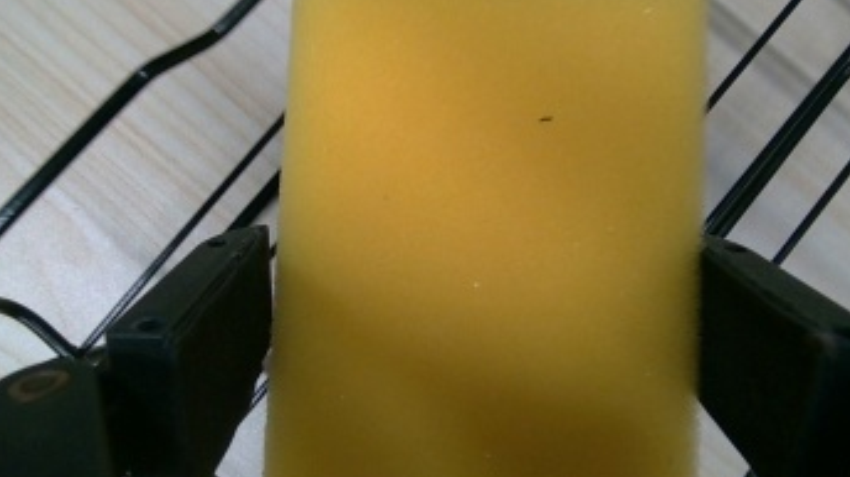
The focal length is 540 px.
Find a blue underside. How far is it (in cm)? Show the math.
Location: (488, 228)
Endpoints: (280, 231), (698, 240)
Size in the image = √((698 − 280)² + (240 − 231)²) = 418 px
Real size ≈ 6.6 cm
Depth = focal length × real size ÷ size in the image = 540 × 6.6 ÷ 418 = 8.5 cm
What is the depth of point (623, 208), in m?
0.081
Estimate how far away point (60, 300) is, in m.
0.148
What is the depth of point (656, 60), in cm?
7.8
